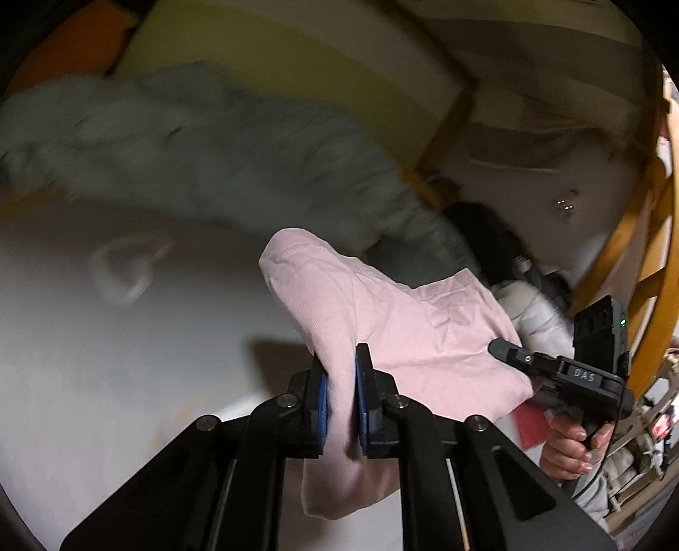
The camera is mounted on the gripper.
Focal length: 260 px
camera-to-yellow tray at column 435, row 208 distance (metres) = Not in frame
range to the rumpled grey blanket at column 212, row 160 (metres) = 0.39
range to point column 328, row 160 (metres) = 0.63
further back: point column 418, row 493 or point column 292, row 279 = point column 292, row 279
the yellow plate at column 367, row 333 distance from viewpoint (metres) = Not in view
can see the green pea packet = No
